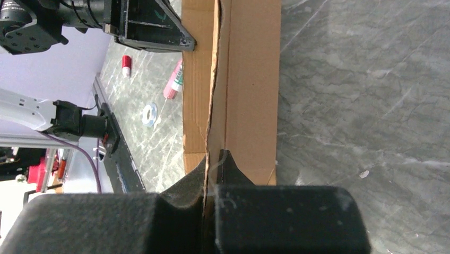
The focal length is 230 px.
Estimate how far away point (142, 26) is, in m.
0.268
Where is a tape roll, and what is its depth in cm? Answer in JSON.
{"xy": [150, 109], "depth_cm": 47.5}
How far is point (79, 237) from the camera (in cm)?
2.9
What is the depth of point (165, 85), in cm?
45.1
